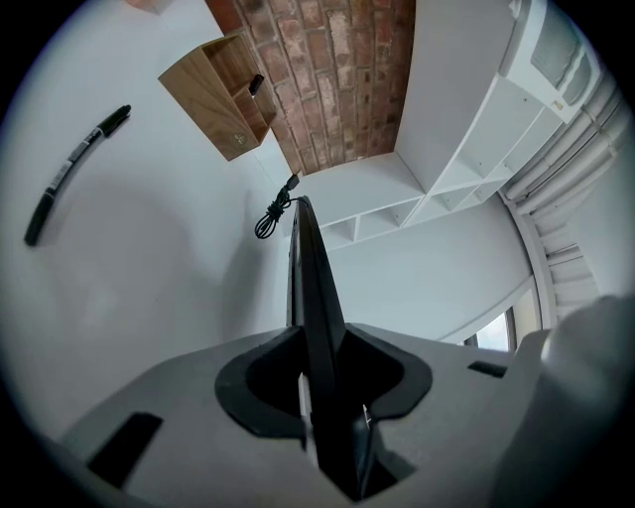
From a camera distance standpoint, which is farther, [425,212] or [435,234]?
[435,234]

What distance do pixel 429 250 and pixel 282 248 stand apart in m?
1.056

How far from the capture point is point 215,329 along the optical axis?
0.481ft

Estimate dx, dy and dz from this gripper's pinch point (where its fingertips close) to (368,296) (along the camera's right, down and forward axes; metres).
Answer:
(0.323, 0.236, 0.843)

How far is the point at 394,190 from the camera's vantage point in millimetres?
465

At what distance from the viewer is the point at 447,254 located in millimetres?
933

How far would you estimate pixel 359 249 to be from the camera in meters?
1.025

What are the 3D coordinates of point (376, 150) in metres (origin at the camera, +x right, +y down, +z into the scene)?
(0.265, -0.474, 0.586)

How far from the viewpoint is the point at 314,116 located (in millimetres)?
397

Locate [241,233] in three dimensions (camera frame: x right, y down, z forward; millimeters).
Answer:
(-143, -36, 257)

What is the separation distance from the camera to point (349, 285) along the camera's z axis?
3.222 ft

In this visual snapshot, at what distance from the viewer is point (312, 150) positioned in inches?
20.76

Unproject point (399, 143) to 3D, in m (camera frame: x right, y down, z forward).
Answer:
(0.312, -0.427, 0.465)

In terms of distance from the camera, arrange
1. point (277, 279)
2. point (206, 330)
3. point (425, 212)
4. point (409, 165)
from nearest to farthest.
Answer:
point (206, 330), point (277, 279), point (409, 165), point (425, 212)

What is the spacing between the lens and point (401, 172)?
0.479 metres

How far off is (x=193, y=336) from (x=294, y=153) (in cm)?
62.9

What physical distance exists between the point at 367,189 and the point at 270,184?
1.109 ft

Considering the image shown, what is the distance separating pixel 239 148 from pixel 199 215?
0.523 feet

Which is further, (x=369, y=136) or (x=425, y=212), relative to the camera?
(x=425, y=212)

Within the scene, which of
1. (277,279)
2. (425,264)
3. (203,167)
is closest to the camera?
(203,167)

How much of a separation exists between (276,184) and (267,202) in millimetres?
157

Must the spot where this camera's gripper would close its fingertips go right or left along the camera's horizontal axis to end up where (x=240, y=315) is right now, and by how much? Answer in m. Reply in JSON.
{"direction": "left", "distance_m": 0.126}

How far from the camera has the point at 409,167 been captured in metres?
0.472

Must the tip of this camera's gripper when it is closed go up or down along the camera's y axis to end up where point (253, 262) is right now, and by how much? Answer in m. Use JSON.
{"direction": "up", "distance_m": 0.035}

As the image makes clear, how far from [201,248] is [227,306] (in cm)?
8.4

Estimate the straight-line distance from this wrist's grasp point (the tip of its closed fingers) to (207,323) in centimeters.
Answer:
14.1

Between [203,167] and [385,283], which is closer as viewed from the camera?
[203,167]
